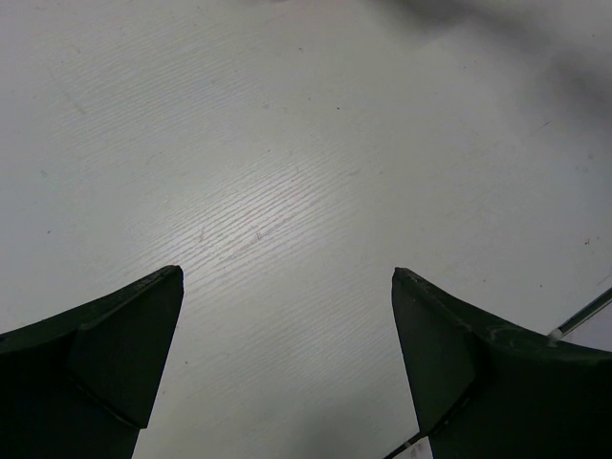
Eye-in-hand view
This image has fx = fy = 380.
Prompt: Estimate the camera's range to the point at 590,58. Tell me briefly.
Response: In this image, the depth of the point at 590,58 is roughly 38 centimeters.

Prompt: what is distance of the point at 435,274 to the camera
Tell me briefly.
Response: The distance between the lens and the point at 435,274 is 32 centimeters.

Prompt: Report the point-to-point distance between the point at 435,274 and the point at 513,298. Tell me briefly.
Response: The straight-line distance between the point at 435,274 and the point at 513,298 is 7 centimeters.

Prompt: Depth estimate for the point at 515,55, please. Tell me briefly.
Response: The depth of the point at 515,55 is 38 centimeters.

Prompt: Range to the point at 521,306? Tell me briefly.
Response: The distance from the camera to the point at 521,306 is 32 centimeters.

